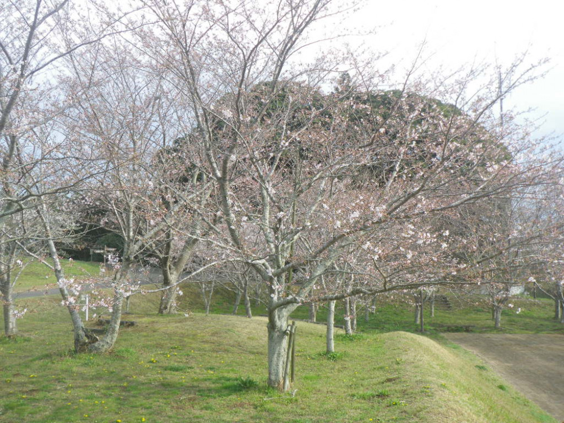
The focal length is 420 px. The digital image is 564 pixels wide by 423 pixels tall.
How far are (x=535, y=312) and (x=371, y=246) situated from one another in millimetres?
27897

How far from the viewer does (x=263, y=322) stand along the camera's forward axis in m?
16.8

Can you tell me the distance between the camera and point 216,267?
52.5 ft

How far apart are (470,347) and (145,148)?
16290 millimetres

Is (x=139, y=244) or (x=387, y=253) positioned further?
(x=139, y=244)

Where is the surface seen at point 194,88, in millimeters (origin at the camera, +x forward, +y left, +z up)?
(6793, 1407, 1981)

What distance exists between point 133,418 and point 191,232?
6724 millimetres

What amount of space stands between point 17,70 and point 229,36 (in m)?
3.34

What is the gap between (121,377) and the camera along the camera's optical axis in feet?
30.7

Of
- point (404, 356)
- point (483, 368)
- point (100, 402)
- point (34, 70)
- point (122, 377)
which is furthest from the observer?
point (483, 368)

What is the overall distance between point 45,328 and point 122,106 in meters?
9.23

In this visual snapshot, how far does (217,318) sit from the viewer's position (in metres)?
16.2

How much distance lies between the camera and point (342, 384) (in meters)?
9.39

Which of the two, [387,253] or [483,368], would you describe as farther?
[483,368]

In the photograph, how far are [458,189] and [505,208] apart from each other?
14225 millimetres

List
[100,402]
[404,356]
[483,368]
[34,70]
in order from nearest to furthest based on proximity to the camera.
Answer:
[34,70] → [100,402] → [404,356] → [483,368]

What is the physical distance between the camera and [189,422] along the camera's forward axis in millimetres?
7066

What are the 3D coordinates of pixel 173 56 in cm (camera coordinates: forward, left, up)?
(761, 195, 281)

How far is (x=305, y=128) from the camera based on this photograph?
8789mm

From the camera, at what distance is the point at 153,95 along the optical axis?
37.3 ft

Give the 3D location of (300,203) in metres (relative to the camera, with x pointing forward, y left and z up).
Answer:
(8.92, -0.40, 0.17)

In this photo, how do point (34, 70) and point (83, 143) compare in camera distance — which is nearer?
point (34, 70)

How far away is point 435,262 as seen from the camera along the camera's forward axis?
257 inches
